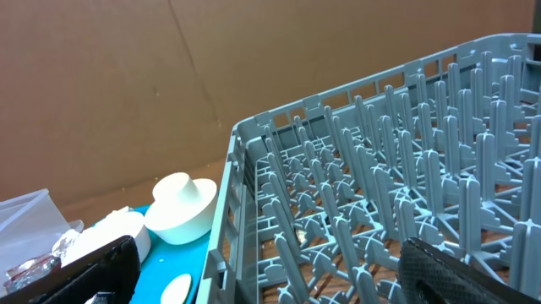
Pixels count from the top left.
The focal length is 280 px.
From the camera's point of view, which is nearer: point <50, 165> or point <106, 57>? point <106, 57>
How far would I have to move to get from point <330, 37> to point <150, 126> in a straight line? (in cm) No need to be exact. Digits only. 44
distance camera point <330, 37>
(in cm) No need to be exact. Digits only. 54
